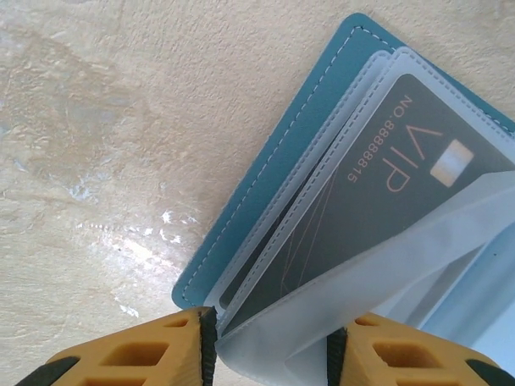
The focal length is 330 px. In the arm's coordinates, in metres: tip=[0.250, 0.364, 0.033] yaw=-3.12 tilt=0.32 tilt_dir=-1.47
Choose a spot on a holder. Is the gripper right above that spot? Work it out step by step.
Holder: at (279, 182)
Going straight down, the gripper lands at: (272, 306)
Gap right in the image ≈ 0.002 m
Gap up in the image ≈ 0.038 m
Image right, in the arm's axes = (cos(yaw), sin(yaw)) = (cos(-3.12), sin(-3.12)) = (-1.000, -0.022)
Image up, in the arm's axes = (-sin(yaw), cos(yaw)) = (0.022, -1.000)
Move = gap right × image right + gap up × image up = 0.002 × (-1.000, -0.022) + 0.038 × (0.022, -1.000) = (-0.001, -0.038) m
Target = tip + move = (0.250, 0.364) + (-0.001, -0.038) = (0.249, 0.326) m
Distance to move = √((-0.001)² + (-0.038)²) = 0.038 m
Lined up (within 0.02 m)? 0.038 ≥ 0.02, so no
